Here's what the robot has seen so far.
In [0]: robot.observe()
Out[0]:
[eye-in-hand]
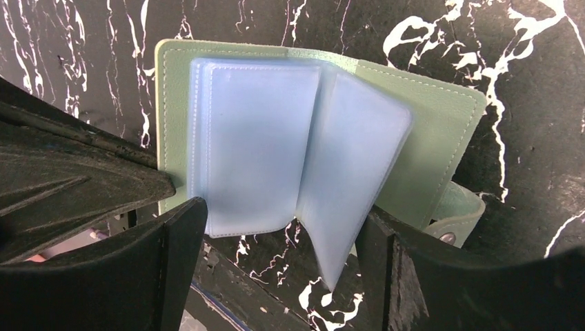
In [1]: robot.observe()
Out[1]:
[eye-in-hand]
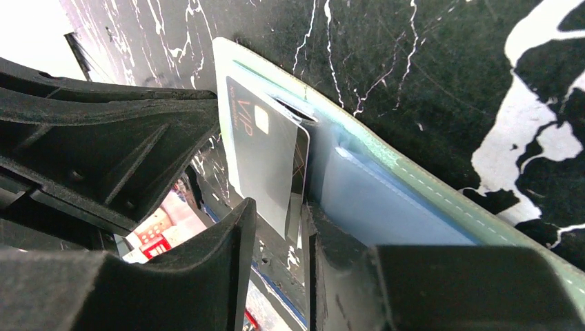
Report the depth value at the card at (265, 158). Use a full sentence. In this image, the depth of the card at (265, 158) is roughly 0.141 m.
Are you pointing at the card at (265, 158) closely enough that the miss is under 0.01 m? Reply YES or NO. NO
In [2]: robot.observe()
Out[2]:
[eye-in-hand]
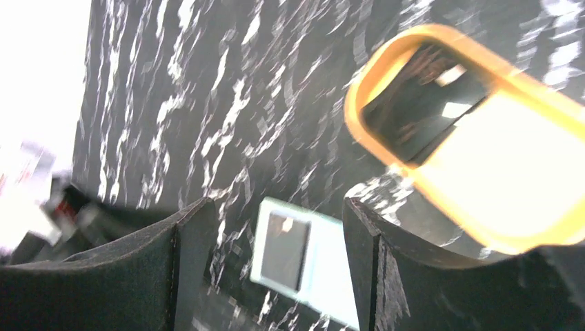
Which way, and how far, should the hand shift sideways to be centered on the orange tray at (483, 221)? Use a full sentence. The sideways correction needed to align the end effector with the orange tray at (483, 221) is 0.171 m right.
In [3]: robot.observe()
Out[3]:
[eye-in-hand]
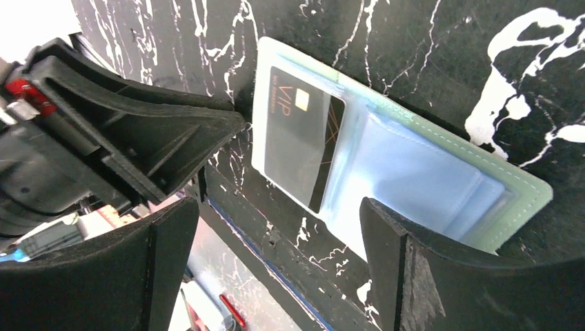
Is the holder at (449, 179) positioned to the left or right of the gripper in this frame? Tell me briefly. The holder at (449, 179) is positioned to the gripper's right.
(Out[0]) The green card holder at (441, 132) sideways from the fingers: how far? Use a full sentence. With respect to the gripper tips, the lateral displacement of the green card holder at (441, 132) is 0.061 m right.
